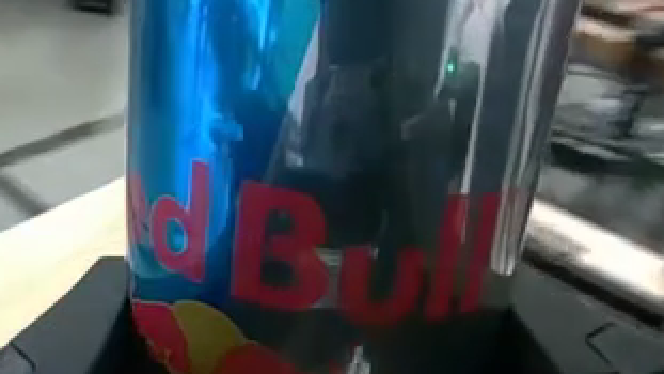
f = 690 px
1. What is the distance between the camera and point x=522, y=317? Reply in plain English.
The distance from the camera to point x=522, y=317 is 8.0 cm.
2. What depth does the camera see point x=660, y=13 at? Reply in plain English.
The camera is separated from point x=660, y=13 by 157.8 cm.
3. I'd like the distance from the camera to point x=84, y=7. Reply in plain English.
The distance between the lens and point x=84, y=7 is 333.4 cm.
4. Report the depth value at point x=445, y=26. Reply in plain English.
Point x=445, y=26 appears at a camera distance of 6.7 cm.
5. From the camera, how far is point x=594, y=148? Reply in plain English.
The z-distance from the camera to point x=594, y=148 is 242.4 cm.
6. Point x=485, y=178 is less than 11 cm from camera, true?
yes
